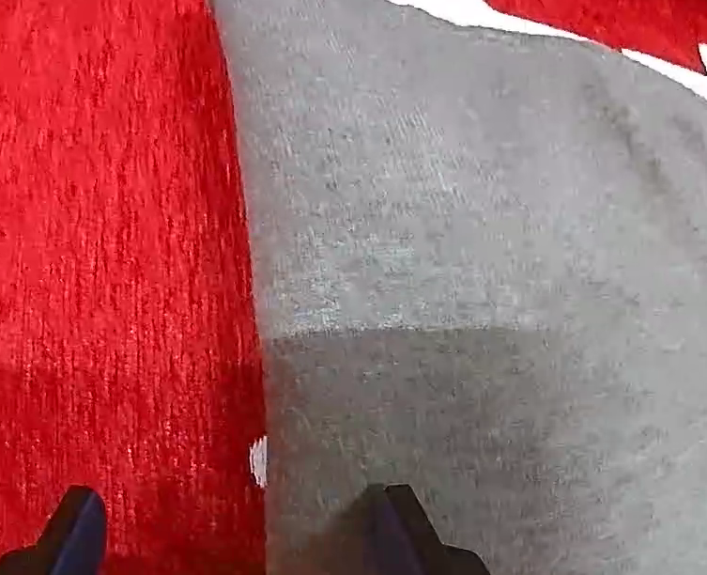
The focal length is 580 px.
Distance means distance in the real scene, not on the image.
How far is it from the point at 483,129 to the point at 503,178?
19mm

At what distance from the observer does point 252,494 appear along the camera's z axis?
15.7 centimetres

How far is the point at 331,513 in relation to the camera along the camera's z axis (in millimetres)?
124

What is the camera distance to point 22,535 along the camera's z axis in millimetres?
137

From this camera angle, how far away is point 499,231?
16.0 cm

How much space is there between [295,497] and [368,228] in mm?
69

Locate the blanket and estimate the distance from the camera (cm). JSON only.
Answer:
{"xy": [9, 271], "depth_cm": 16.3}

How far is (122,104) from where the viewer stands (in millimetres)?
194

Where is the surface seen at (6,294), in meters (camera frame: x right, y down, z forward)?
(-0.111, 0.001, 0.160)

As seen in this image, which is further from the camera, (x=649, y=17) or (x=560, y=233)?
(x=649, y=17)

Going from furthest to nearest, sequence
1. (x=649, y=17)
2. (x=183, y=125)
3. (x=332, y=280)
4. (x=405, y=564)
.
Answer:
1. (x=649, y=17)
2. (x=183, y=125)
3. (x=332, y=280)
4. (x=405, y=564)

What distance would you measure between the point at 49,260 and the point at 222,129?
0.077m

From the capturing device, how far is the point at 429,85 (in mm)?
175

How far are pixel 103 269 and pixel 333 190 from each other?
80mm

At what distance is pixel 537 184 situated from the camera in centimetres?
17.5

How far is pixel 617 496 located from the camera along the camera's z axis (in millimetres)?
141

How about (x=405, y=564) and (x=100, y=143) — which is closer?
(x=405, y=564)

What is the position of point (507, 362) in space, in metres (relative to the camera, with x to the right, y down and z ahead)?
(0.041, 0.019, 0.145)
